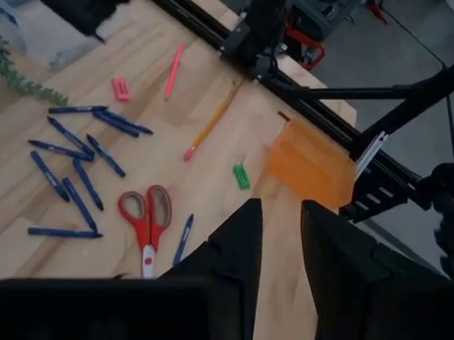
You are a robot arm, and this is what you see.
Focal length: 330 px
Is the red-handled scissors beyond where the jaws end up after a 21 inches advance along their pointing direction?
no

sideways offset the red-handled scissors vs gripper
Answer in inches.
6.9 inches to the left

